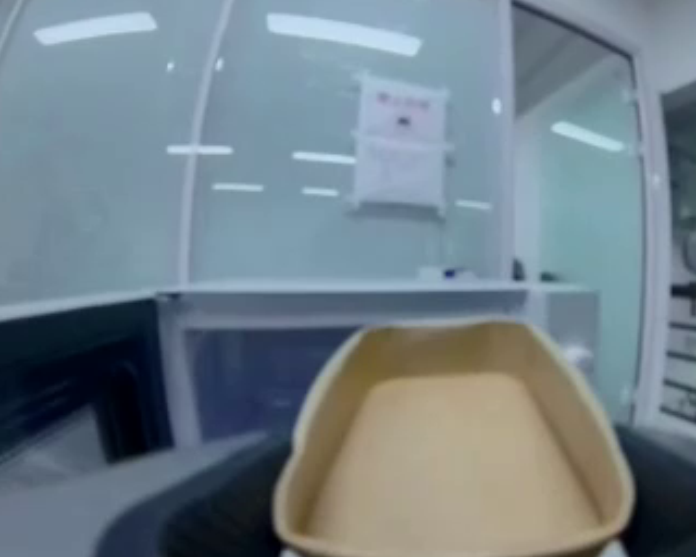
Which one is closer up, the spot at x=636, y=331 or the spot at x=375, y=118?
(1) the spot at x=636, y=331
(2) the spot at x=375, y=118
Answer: (2)
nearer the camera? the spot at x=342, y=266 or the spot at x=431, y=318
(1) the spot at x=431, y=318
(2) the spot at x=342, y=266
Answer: (1)
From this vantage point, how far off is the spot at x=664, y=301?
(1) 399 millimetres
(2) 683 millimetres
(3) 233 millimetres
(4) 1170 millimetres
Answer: (4)
